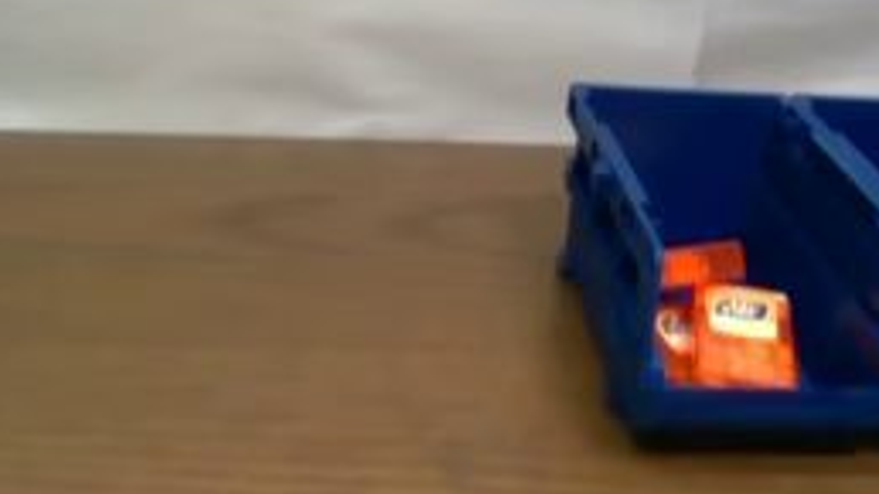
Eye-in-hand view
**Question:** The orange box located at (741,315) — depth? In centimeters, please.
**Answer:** 41.5

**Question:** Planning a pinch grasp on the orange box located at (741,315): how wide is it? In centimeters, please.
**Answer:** 3.5

